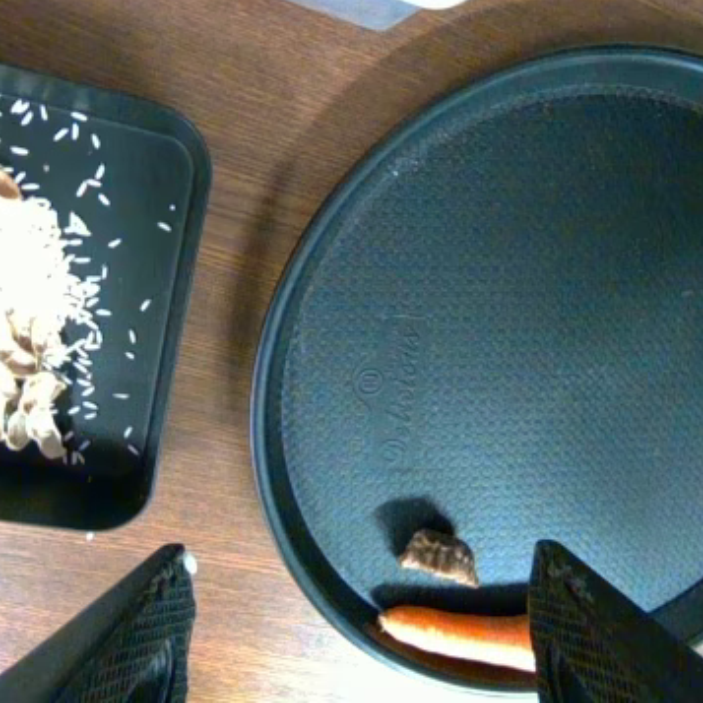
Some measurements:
(1) Which direction, left or right, would the carrot travel in this view if relocated farther from the gripper on the same side?
(a) right
(b) left
Solution: (a) right
(2) Suppose the shallow black tray at (572, 365) and a cup placed at the exact middle of the image trade positions. Which way does the cup travel, left or right?
(a) right
(b) left
Solution: (a) right
(3) Where should a text box go to avoid covering the carrot, left or right?
(a) right
(b) left
Solution: (b) left
